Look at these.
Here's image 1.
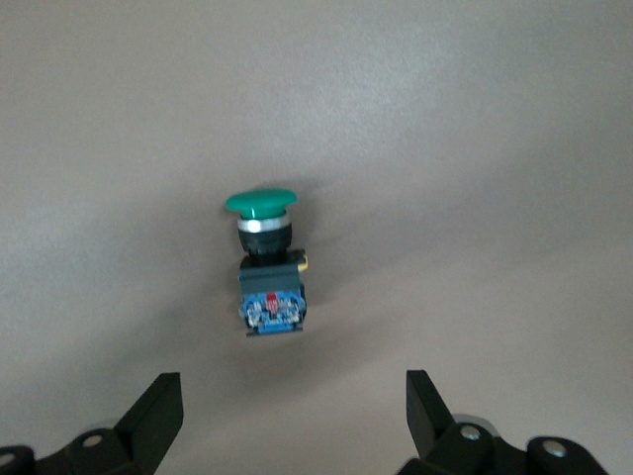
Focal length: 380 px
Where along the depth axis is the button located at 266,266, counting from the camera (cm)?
20.8cm

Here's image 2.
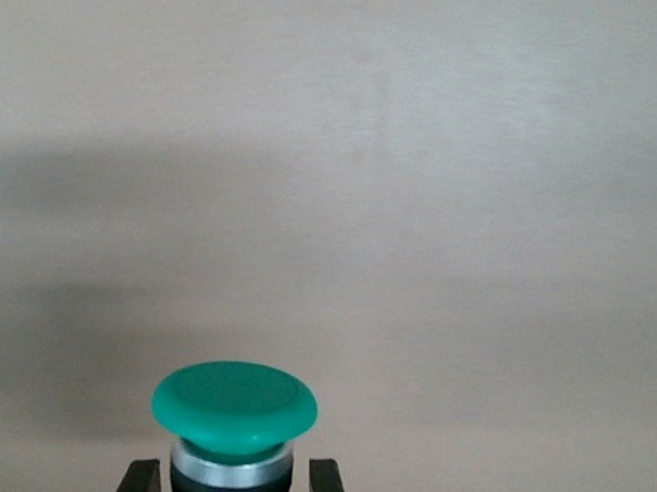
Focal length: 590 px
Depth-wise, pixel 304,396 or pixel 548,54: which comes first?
pixel 304,396

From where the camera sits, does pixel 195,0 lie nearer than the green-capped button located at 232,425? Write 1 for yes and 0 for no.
0

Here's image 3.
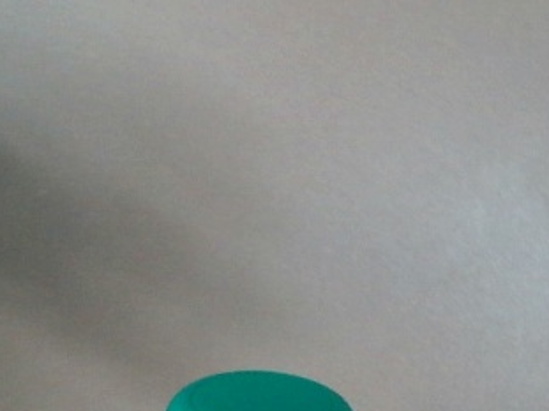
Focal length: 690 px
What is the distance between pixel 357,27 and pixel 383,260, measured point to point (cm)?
11.2cm

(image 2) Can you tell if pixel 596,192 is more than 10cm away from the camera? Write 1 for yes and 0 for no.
1

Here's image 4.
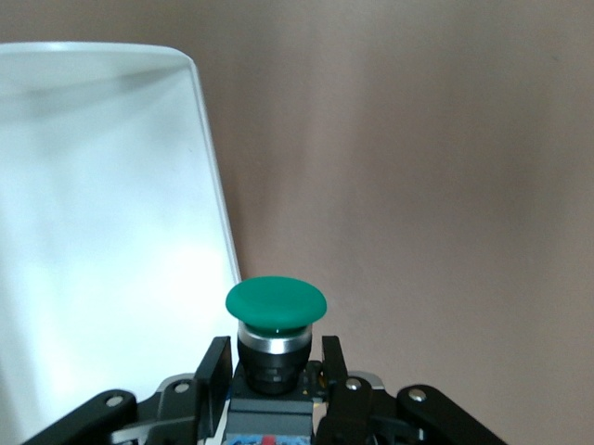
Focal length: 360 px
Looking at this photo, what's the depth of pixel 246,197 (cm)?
33.1cm

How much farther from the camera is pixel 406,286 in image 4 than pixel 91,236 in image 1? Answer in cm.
12.6cm

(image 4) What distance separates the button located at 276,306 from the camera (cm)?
12.9cm

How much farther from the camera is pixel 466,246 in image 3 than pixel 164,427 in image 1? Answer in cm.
20.1cm

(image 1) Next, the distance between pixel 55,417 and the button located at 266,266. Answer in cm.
17.6cm

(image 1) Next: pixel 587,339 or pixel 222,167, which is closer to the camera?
pixel 222,167

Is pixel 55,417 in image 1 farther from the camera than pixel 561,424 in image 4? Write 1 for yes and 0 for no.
0

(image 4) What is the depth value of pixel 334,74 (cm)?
32.1cm

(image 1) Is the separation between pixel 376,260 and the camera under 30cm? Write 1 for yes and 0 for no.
1

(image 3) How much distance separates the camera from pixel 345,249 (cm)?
33.6cm

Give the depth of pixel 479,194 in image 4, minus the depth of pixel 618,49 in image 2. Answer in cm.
4.6cm

